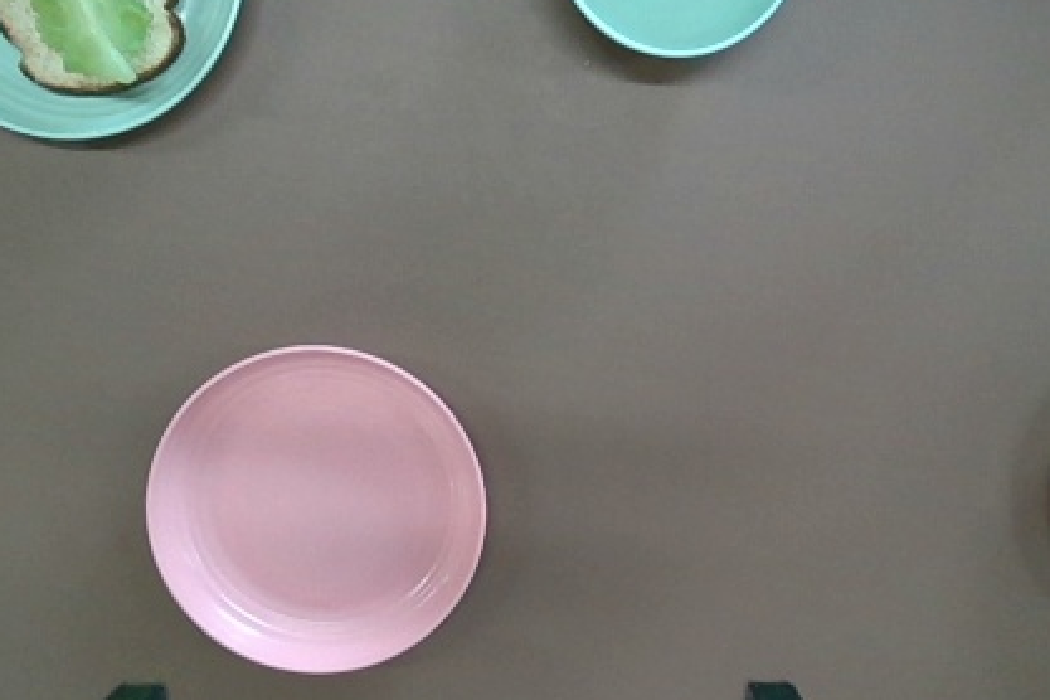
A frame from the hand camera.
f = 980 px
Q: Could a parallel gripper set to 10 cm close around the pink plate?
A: no
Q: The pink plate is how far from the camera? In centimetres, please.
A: 59.6 cm
